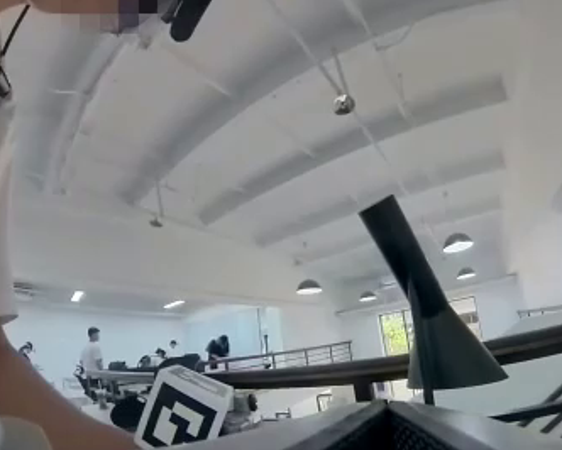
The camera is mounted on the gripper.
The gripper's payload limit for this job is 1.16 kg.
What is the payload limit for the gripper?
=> 1.16 kg
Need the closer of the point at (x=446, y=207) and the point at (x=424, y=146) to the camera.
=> the point at (x=424, y=146)
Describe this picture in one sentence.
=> A tilted view of a bright white indoor space with a beamed ceiling, hanging lamps, a dark cone-shaped object by a railing, a cube with a black and white marker, and several people in the background.
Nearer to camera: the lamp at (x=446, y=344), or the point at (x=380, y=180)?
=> the lamp at (x=446, y=344)
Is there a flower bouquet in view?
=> No, there isn't one.
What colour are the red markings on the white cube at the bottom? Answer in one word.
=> Black
